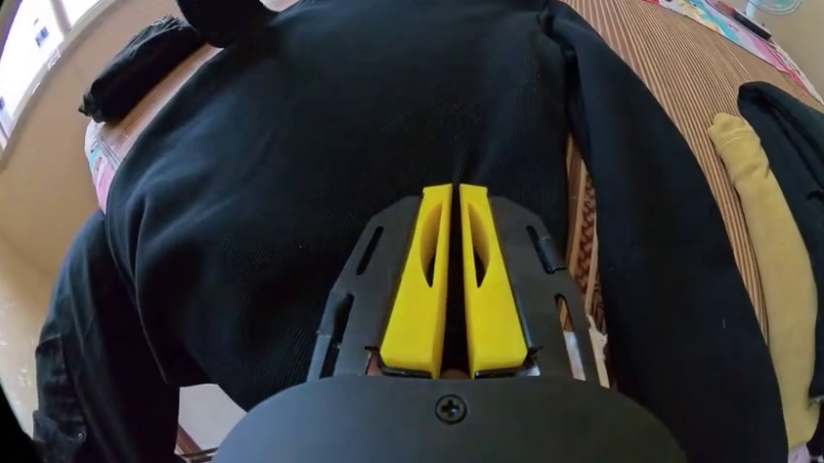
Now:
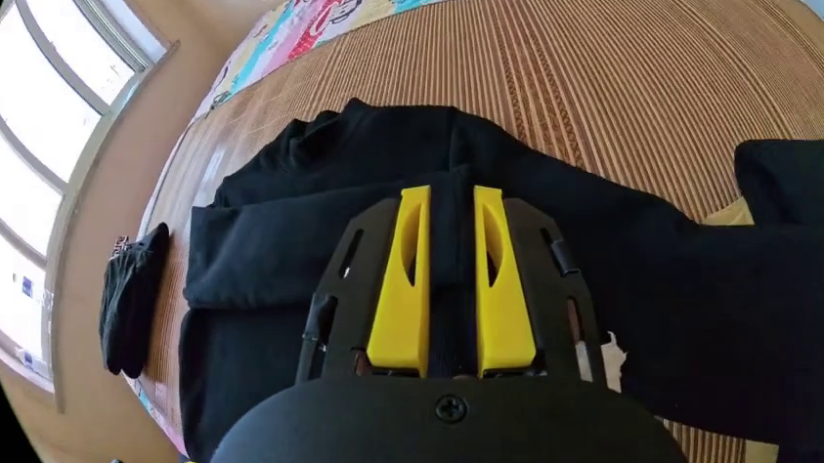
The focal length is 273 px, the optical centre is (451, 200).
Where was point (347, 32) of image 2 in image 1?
out of view
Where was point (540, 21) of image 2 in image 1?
[619, 7]
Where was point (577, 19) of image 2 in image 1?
[646, 18]
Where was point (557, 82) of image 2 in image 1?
[623, 33]
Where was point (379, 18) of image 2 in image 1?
out of view
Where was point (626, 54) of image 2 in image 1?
[673, 44]
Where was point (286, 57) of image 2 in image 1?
out of view
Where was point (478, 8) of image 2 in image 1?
out of view
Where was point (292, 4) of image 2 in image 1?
out of view
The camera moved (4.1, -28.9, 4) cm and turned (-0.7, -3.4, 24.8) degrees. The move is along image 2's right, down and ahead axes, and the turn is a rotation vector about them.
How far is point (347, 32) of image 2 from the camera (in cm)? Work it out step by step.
In image 1: out of view, so can't triangulate
Estimated depth: about 68.0 cm
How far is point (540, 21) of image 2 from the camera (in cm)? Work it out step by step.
In image 1: (619, 7)
Lens distortion: too large to triangulate
Estimated depth: about 45.4 cm
